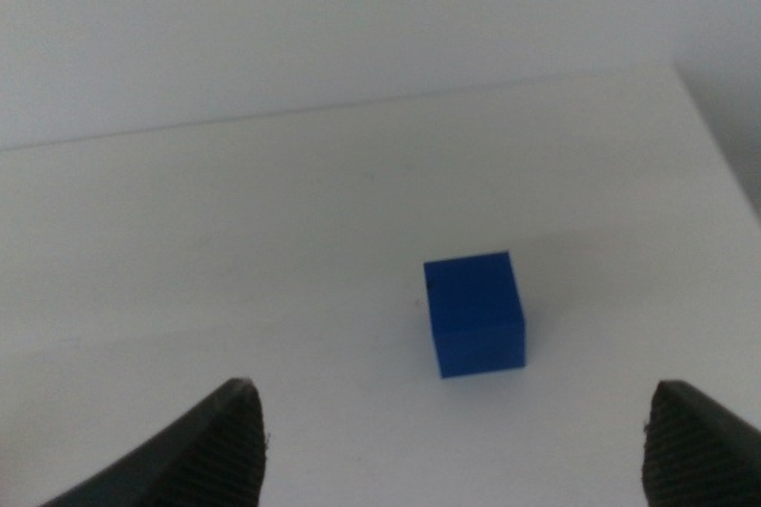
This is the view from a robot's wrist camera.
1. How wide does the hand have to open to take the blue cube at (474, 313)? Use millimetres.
50 mm
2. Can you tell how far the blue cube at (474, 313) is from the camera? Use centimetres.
34.1 cm
